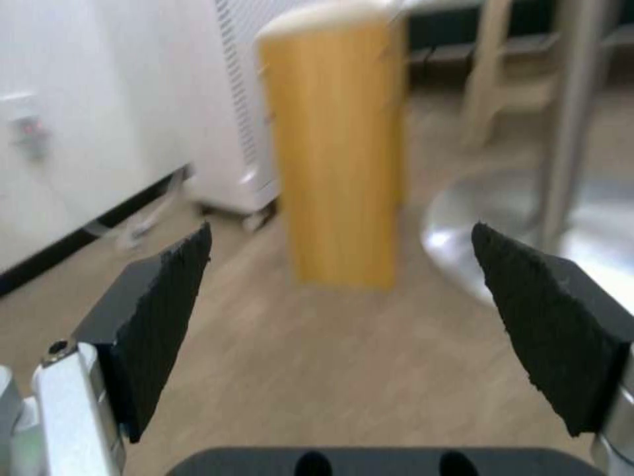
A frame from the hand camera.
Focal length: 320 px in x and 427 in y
Question: Does the camera see point 206,26 from a shorter distance than point 476,32?
Answer: Yes

Question: distance point 144,162 and point 219,188
(Unit: inches)
Answer: Just about 18.0 in.

Question: Order point 133,248 and point 137,180 by distance to the camera: which is closest?
Answer: Should be point 133,248.

Question: In this picture, how far from the camera is point 219,188, in inches?
Answer: Depth: 37.4 in.

Question: Point 144,162: less than 20 in from camera?
Answer: No

Question: How far away from the viewer does point 84,175 sit, in inches?
Answer: That's 40.7 in.

Question: What's the as-the-crow-flies distance from point 137,180 to point 84,175, in inches?
Answer: Straight line: 7.0 in.

Question: Calculate the distance from point 133,248 to point 206,26. (Unit: inches)
Answer: Best guess: 21.6 in.

